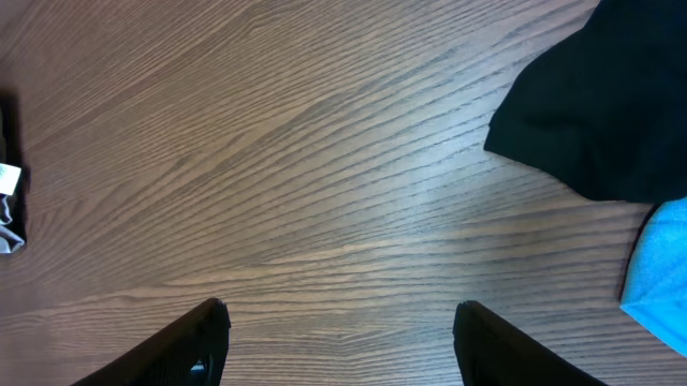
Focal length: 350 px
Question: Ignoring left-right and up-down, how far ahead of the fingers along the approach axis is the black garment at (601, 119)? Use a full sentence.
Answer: The forward distance from the fingertips along the tool axis to the black garment at (601, 119) is 131 mm.

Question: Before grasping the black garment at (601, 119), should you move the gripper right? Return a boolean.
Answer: True

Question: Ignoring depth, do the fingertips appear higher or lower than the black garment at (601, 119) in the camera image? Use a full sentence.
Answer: The fingertips are lower in the camera image.

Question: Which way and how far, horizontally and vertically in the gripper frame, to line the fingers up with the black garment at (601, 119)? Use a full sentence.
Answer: The alignment correction needed for the black garment at (601, 119) in the end effector's frame is 153 mm right and 26 mm up.

